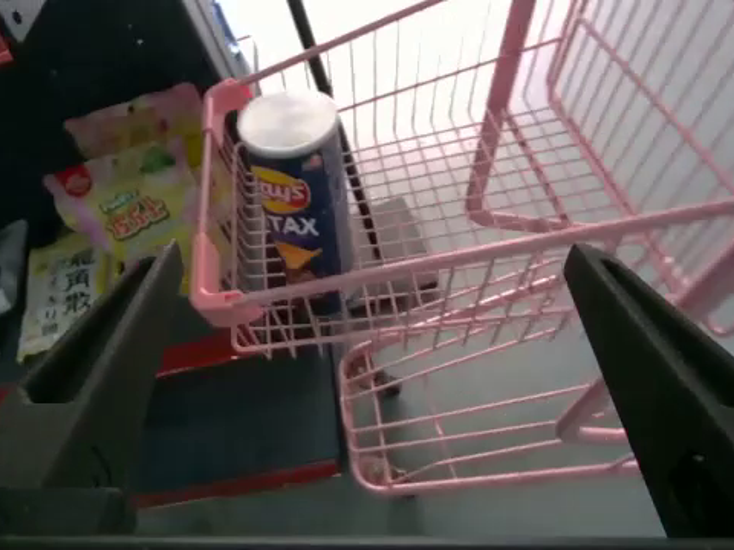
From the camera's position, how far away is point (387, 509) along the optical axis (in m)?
0.899

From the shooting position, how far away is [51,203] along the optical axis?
760 millimetres

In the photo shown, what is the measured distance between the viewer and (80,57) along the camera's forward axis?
59.5 centimetres

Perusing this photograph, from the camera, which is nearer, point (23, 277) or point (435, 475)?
point (23, 277)

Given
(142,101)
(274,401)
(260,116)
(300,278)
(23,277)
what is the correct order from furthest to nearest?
(274,401) → (23,277) → (142,101) → (300,278) → (260,116)

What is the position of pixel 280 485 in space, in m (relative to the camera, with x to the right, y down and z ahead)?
(-0.161, 0.389, 0.918)

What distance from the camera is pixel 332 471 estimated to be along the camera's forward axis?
0.894 meters

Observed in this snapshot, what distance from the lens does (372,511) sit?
899 millimetres

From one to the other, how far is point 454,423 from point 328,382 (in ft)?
0.907

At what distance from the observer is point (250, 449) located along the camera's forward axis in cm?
90.9

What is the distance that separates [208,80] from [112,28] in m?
0.125

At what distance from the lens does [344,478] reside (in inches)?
36.93

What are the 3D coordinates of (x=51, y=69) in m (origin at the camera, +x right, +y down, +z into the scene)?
(-0.397, -0.259, 0.601)

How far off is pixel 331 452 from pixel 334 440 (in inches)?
0.84

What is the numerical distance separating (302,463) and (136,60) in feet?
2.239

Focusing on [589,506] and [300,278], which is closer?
[300,278]

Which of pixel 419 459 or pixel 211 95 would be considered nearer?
pixel 211 95

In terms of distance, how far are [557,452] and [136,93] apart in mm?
929

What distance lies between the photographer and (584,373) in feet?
3.412

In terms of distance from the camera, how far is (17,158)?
0.689m

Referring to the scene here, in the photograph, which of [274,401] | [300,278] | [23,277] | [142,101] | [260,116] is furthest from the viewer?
[274,401]

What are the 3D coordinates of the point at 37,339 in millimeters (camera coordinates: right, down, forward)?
(-434, 86, 630)

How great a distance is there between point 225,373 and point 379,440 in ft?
1.101
